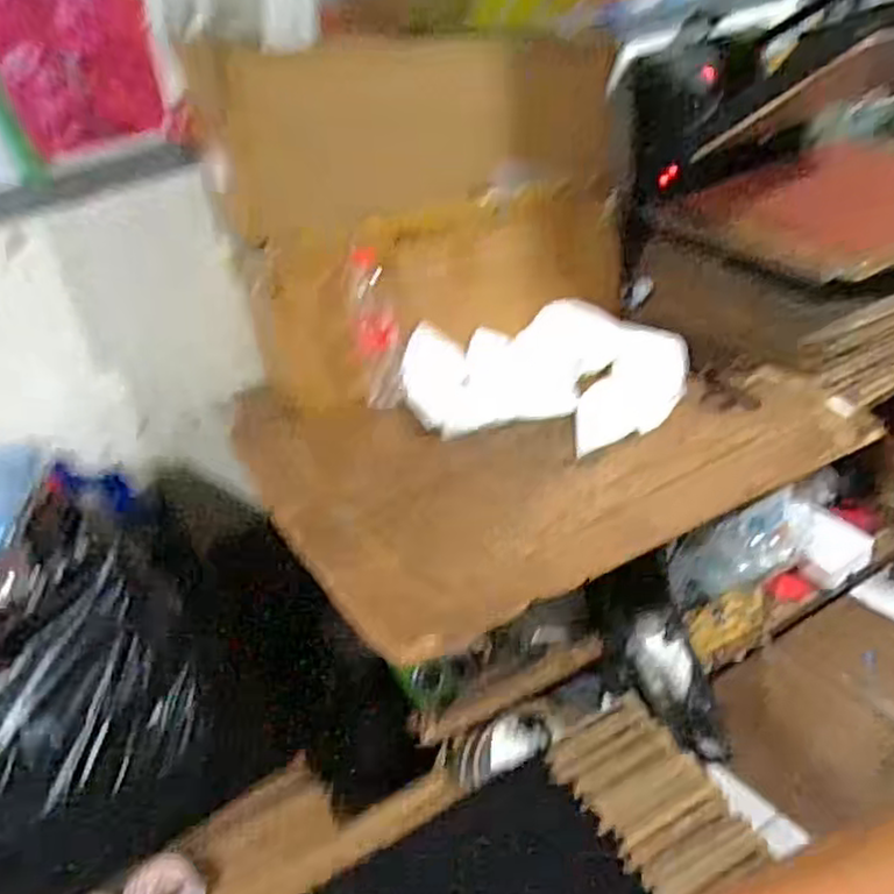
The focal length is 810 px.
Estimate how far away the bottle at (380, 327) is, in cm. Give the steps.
Edge pixels: (366, 248), (387, 407)
Real span: about 24.5 cm
Span in pixels = sqrt((387 - 366)^2 + (407 - 248)^2) = 160 px
Distance from the camera = focal length * real span / span in pixels = 810 * 24.5 / 160 = 124.0 cm
